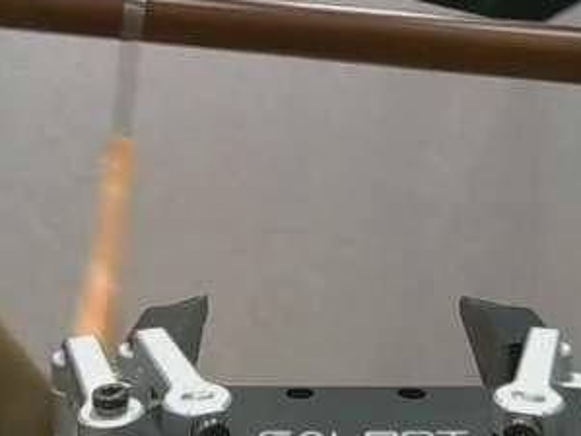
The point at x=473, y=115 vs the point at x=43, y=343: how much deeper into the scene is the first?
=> 0.34m
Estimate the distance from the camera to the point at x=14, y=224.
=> 1.36m
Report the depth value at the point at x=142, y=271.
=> 1.45m
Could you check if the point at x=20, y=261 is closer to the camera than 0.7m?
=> nope
